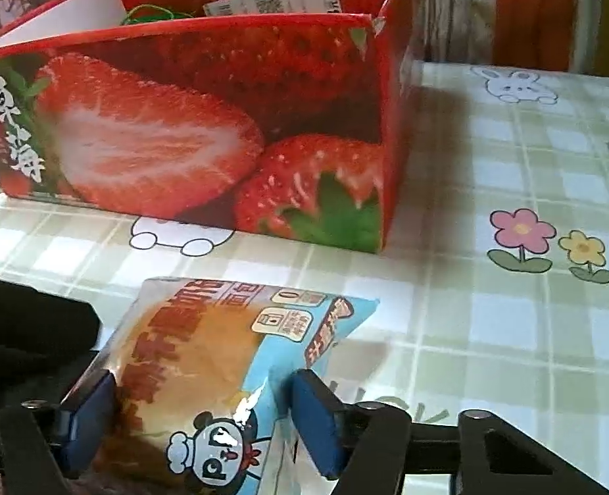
1. Report the depth value at the strawberry box at pixel [174, 137].
1. 7 cm 2. 27 cm 3. 14 cm
2
2. Report the depth value at point [420, 435].
1. 20 cm 2. 9 cm
2
3. Report the depth value at point [539, 73].
1. 23 cm 2. 48 cm
2
4. Report the depth value at the checked tablecloth at pixel [556, 335].
1. 23 cm 2. 16 cm 3. 35 cm
1
5. Report the depth value at the bread packet at pixel [227, 368].
1. 13 cm 2. 6 cm
1
6. Report the depth value at point [570, 37].
1. 315 cm 2. 93 cm 3. 171 cm 4. 51 cm
4
7. Distance of point [85, 249] from the lens?
1. 16 cm 2. 31 cm
2
